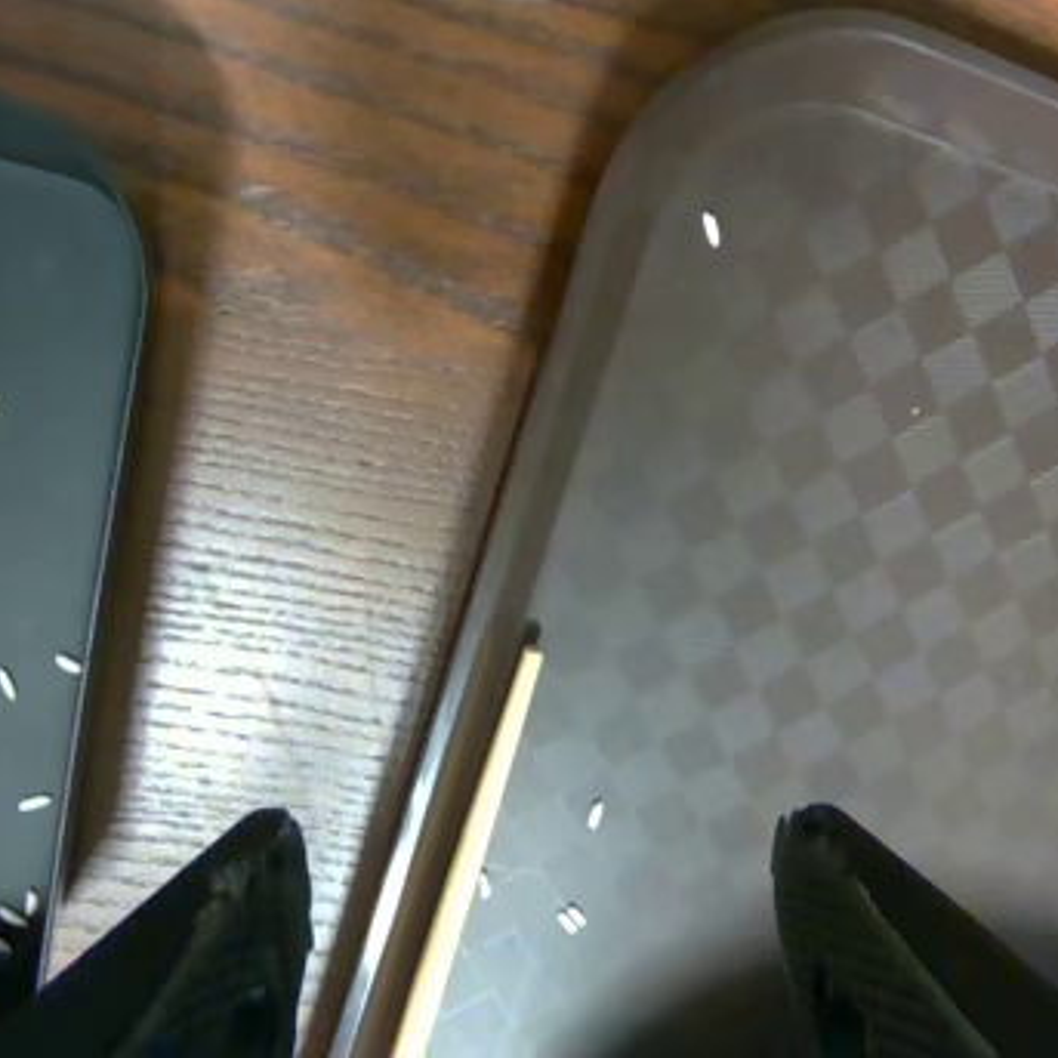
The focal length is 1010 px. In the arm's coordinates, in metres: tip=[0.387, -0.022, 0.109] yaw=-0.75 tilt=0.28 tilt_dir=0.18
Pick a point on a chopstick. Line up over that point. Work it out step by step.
Chopstick: pixel (470, 846)
Spot straight below the gripper: (445, 534)
Error right in the image ≈ 0.005 m
Error up in the image ≈ -0.072 m
Image right, in the arm's axes = (cos(yaw), sin(yaw)) = (cos(-0.75), sin(-0.75)) = (0.732, -0.682)
Image up, in the arm's axes = (-sin(yaw), cos(yaw)) = (0.682, 0.732)
Move = error right × image right + error up × image up = 0.005 × (0.732, -0.682) + (-0.072) × (0.682, 0.732) = (-0.045, -0.056) m
Goal = tip + move = (0.387, -0.022) + (-0.045, -0.056) = (0.342, -0.078) m
Length of the move = √((-0.045)² + (-0.056)²) = 0.072 m
Lined up already (within 0.02 m)? 0.072 ≥ 0.02, so no
